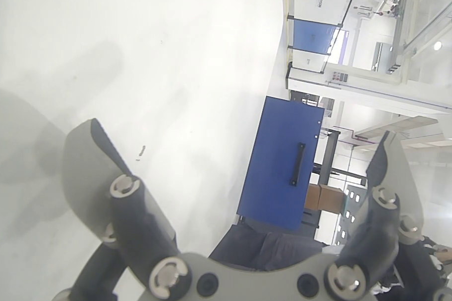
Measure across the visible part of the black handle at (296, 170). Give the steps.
Physical size ≈ 14.0 cm
Edge pixels: (293, 186), (302, 142)
Size in pixels = √((302 − 293)² + (186 − 142)²) = 45 px
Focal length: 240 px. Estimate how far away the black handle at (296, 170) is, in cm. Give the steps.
Distance from the camera = focal length × physical size / size in pixels = 240 × 14.0 / 45 = 74.7 cm
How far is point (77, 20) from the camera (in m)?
0.100
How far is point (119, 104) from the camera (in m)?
0.137
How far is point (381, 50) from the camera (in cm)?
637.4
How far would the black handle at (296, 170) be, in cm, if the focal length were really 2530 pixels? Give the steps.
Distance from the camera = focal length × physical size / size in pixels = 2530 × 14.0 / 45 = 787.1 cm
